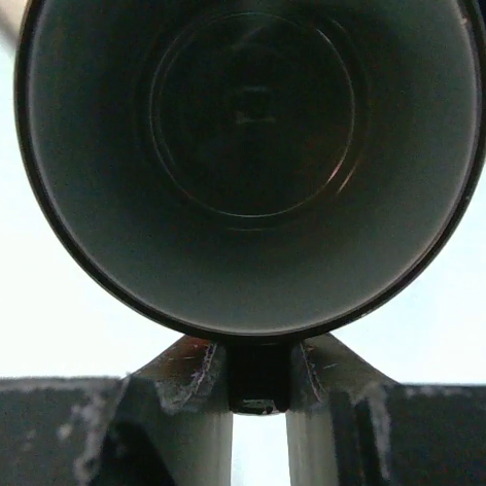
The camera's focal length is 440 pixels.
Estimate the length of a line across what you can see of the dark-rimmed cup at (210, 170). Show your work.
Real size ~ 8.7 cm
Opposite edges: (27, 170), (479, 170)
Size in the image = 479 - 27 = 452 px
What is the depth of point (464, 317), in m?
0.313
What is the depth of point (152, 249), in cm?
10.7
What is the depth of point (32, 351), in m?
0.268
